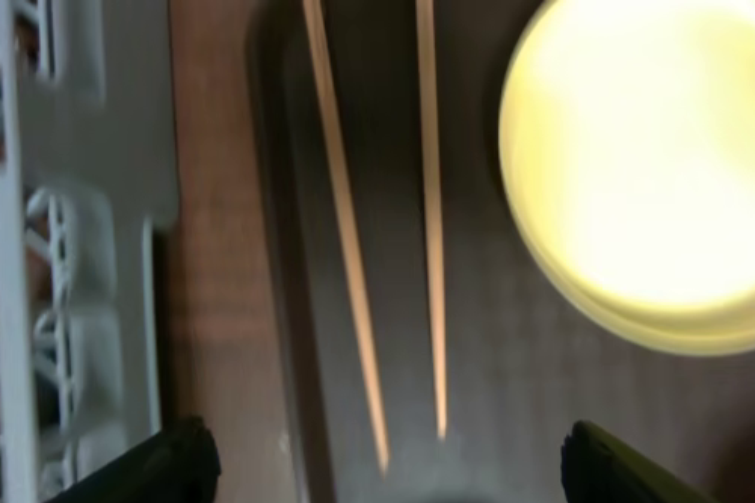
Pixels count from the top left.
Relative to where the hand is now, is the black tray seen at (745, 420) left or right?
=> right
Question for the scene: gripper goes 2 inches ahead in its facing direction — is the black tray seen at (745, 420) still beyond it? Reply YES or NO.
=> YES
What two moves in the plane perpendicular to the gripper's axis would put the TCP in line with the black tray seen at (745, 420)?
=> 6.9 inches to the right, 3.8 inches down
